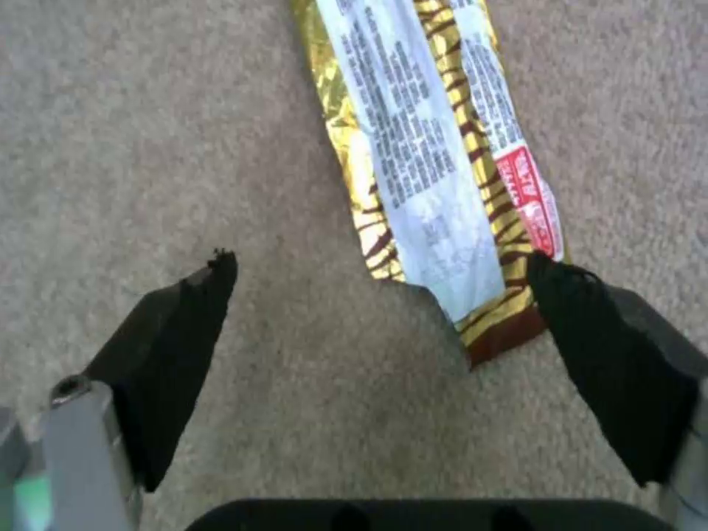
**Would you say pixel [255, 60] is behind pixel [149, 306], depth-wise, from the camera's view?
(A) Yes
(B) No**
(A)

**How far from pixel [149, 306] is pixel [593, 192]?
(A) 16.0 cm
(B) 115.4 cm
(C) 59.7 cm
(D) 30.9 cm**
(A)

**Pixel [441, 264] is how far from the camera?
(A) 13.0 cm
(B) 26.3 cm**
(A)

**What's the range from the camera to pixel [593, 192]?
(A) 14.4 cm
(B) 32.0 cm
(C) 21.5 cm**
(A)

**What's the camera depth reading for pixel [507, 422]?
(A) 12.9 cm
(B) 19.9 cm**
(A)

